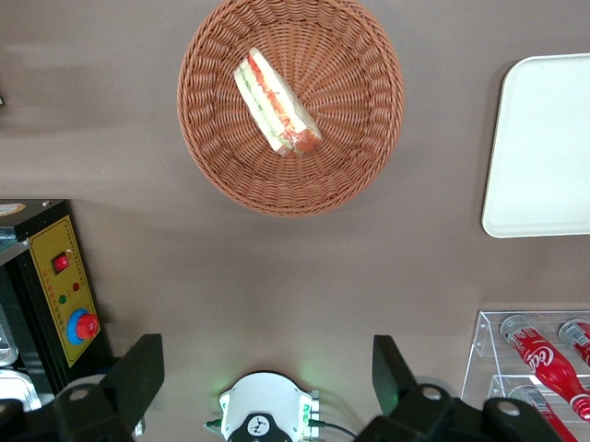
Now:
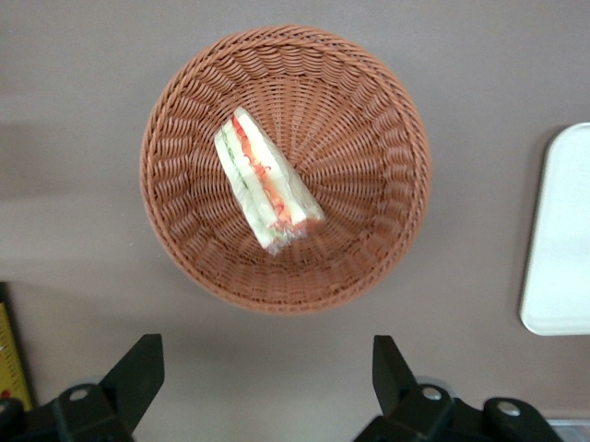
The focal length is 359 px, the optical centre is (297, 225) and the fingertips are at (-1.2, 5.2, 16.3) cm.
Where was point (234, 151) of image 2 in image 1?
[250, 82]
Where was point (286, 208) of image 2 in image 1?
[291, 121]
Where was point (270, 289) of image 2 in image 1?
[279, 197]
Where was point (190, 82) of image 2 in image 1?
[215, 27]
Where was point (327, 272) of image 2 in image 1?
[324, 184]
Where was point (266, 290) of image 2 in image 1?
[276, 198]
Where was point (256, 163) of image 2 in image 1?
[268, 90]
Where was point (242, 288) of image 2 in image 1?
[258, 196]
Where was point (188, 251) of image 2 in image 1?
[215, 167]
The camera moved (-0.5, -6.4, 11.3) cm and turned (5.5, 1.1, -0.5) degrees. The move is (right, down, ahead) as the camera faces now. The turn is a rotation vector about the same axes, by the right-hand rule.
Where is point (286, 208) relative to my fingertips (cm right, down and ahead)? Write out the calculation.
In image 1: (291, 121)
Lens distortion: small
With the camera's turn undone = (291, 121) rotated by (-5.5, -1.1, 0.5) degrees = (285, 157)
Parallax in y = 157 - 208 = -51 px
Pixels from centre = 157 - 225 = -68 px
Depth = (focal length · move down - pixels from centre · move ahead) / parallax = (359 · (-6.4) - (-68) · 11.3) / (-51) = (-2297.6 - (-768.4)) / (-51) = -1529.2 / (-51) = 30.0 cm
Right of the camera = (x - centre x) · depth / focal length = (286 - 297) · 30.0 / 359 = -0.9 cm
Down from the camera = (y - centre y) · depth / focal length = (208 - 225) · 30.0 / 359 = -1.4 cm
Offset = (right, down, depth) - fingertips = (-0.9, -1.4, 30.0) - (-1.2, 5.2, 16.3) = (0.3, -6.6, 13.7) cm
Is that point where the fingertips would close? no
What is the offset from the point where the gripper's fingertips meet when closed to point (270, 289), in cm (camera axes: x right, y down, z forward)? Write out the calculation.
In image 1: (279, 197)
Lens distortion: small
With the camera's turn undone = (279, 197) rotated by (-5.5, -1.1, 0.5) degrees = (272, 231)
Parallax in y = 231 - 289 = -58 px
Pixels from centre = 231 - 225 = 6 px
Depth = (focal length · move down - pixels from centre · move ahead) / parallax = (359 · (-6.4) - 6 · 11.3) / (-58) = (-2297.6 - 67.8) / (-58) = -2365.4 / (-58) = 40.8 cm
Right of the camera = (x - centre x) · depth / focal length = (270 - 297) · 40.8 / 359 = -3.1 cm
Down from the camera = (y - centre y) · depth / focal length = (289 - 225) · 40.8 / 359 = 7.3 cm
Offset = (right, down, depth) - fingertips = (-3.1, 7.3, 40.8) - (-1.2, 5.2, 16.3) = (-1.9, 2.1, 24.5) cm
Is that point where the fingertips would close? no
